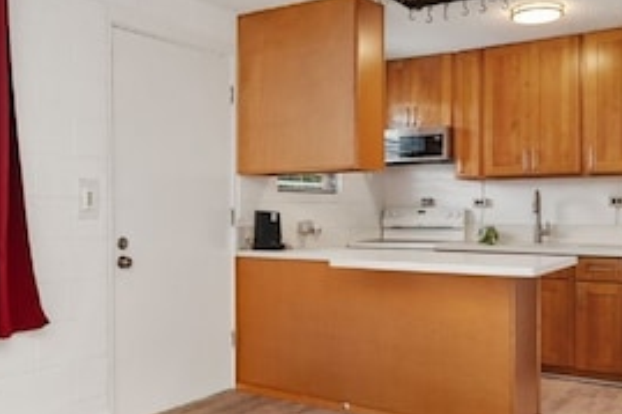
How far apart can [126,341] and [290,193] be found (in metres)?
1.75

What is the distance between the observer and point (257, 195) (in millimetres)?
4811

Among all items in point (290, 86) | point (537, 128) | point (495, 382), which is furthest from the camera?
point (537, 128)

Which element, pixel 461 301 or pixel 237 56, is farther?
pixel 237 56

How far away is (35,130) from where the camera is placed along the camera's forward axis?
338cm

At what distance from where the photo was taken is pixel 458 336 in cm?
362

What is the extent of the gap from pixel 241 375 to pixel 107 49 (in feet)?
7.41

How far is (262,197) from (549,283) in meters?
2.14

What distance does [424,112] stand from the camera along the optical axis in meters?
5.72

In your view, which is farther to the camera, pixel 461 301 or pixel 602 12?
pixel 602 12

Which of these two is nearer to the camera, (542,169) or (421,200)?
(542,169)

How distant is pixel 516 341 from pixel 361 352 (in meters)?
0.96

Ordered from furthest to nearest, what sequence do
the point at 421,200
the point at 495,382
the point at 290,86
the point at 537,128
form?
the point at 421,200, the point at 537,128, the point at 290,86, the point at 495,382

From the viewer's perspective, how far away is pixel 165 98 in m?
4.13

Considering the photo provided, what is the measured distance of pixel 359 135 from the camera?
4049 millimetres

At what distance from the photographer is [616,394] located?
14.5 ft

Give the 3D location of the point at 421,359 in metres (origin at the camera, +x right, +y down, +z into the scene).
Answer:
(0.62, 0.84, 3.76)

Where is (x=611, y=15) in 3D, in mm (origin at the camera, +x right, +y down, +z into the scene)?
(2013, -1281, 4481)

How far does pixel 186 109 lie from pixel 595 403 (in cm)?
314

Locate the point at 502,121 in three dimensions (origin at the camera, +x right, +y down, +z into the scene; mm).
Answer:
(1509, -669, 5289)

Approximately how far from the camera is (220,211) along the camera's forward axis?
4.54 meters

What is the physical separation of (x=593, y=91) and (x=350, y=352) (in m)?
2.60

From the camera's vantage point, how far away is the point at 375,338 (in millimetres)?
3951
